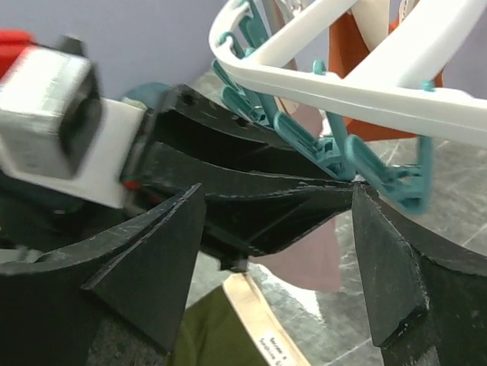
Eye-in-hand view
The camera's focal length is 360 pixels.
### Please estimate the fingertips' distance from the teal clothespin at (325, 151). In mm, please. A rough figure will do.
about 55 millimeters

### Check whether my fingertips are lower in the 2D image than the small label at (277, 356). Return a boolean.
false

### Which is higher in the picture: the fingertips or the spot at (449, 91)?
the spot at (449, 91)

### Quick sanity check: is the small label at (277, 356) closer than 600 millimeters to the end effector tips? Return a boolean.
true

